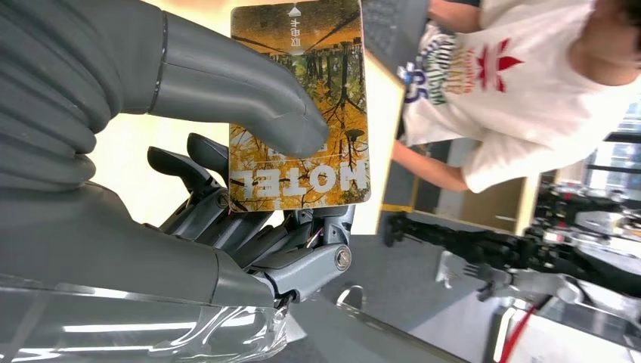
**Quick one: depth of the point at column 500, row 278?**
Around 159.5 cm

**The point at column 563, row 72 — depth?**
Around 68.7 cm

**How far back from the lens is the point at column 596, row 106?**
Around 66.2 cm

